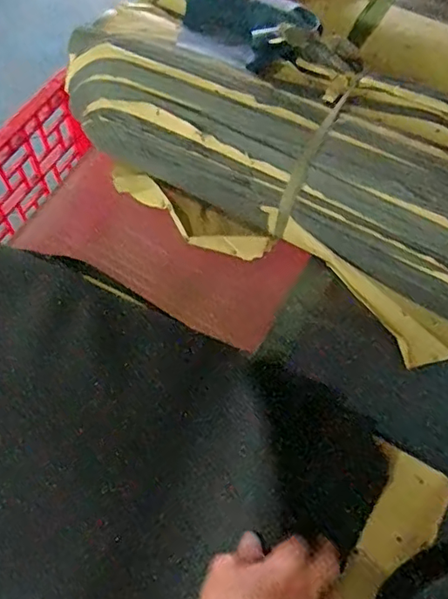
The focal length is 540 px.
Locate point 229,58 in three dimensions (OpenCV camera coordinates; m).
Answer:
(0.005, -0.281, 0.620)

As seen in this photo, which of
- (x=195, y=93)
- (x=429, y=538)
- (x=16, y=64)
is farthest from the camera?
(x=16, y=64)

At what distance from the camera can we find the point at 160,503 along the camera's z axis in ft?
1.89

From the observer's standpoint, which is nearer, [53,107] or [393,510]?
[393,510]

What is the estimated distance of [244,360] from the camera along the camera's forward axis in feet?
2.07

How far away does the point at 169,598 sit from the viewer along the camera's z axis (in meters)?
0.54

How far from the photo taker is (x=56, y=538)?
0.55 metres

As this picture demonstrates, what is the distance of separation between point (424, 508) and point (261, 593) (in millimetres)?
216

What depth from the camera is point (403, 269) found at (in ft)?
1.88

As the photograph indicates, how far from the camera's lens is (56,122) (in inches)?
39.22

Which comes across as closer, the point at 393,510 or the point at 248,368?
the point at 393,510

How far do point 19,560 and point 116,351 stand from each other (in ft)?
0.74

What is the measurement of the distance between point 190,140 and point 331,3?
12.01 inches

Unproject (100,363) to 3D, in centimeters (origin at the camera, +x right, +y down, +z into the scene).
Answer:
(-14.0, 7.1, 60.2)

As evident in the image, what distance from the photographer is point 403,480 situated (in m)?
0.55

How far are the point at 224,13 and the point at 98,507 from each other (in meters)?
0.58

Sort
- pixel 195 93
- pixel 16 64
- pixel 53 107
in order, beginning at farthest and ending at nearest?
pixel 16 64 > pixel 53 107 > pixel 195 93

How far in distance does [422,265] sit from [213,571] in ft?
1.15

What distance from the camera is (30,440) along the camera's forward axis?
57.0 cm

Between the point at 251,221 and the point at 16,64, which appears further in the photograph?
the point at 16,64

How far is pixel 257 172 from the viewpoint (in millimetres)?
579

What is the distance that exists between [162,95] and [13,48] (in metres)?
1.40

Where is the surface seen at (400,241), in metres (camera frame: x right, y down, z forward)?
(0.177, -0.060, 0.563)
